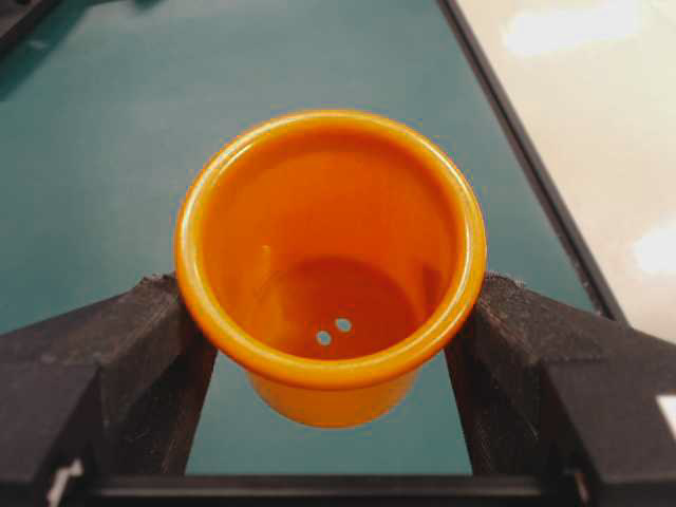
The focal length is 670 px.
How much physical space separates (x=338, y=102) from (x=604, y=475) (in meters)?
0.32

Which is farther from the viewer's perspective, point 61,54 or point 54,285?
point 61,54

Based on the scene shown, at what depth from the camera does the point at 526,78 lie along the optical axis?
1.302 ft

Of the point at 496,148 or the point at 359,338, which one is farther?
the point at 496,148

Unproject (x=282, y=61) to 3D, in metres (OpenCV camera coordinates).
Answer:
(-0.026, -0.111, 0.396)

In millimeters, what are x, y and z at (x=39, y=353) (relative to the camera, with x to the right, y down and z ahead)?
(-42, 15, 97)

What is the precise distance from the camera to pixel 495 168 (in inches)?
14.23

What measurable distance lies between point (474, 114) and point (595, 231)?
0.09 metres

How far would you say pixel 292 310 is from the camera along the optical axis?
0.15 meters

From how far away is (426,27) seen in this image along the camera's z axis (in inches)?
16.24

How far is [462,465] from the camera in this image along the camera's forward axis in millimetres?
287

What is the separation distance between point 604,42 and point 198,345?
0.37 meters

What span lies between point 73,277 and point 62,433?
25.5cm

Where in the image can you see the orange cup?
(330, 265)

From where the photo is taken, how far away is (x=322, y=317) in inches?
6.21

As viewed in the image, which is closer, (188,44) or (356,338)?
(356,338)

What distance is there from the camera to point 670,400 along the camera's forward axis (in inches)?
3.48

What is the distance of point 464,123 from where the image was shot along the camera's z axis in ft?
1.24
